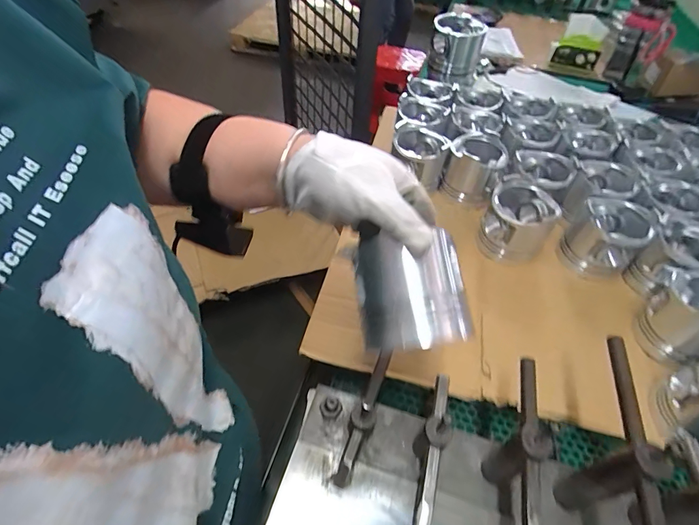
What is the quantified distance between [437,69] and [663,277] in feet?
2.18

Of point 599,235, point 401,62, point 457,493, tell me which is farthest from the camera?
point 401,62

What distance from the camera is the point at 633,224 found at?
486mm

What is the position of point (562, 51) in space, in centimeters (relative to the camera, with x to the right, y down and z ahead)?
(69.9, -69.2, 123.2)

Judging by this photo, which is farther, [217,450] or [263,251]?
[263,251]

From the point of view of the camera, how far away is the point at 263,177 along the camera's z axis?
0.968 feet

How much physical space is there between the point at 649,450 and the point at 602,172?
454 mm

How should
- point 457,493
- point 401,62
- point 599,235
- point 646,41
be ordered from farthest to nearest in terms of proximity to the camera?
point 401,62, point 646,41, point 599,235, point 457,493

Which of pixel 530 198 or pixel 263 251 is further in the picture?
pixel 263 251

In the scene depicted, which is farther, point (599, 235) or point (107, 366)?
point (599, 235)

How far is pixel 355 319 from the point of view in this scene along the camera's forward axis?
0.43 meters

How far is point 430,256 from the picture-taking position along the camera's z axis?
260 mm

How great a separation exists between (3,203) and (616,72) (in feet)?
5.49

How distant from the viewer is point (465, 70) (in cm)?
89.1

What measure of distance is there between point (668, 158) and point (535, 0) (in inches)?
66.56

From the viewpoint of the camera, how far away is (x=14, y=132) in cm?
14.8

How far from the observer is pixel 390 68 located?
2.14 m

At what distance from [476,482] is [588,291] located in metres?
0.34

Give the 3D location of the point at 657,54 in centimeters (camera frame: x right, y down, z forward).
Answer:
(101.3, -68.3, 123.7)

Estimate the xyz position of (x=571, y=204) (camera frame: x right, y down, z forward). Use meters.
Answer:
(0.330, -0.086, 0.558)

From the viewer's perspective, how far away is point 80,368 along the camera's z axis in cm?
12.8

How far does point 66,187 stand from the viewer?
0.500ft

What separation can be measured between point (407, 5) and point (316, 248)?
6.228 feet
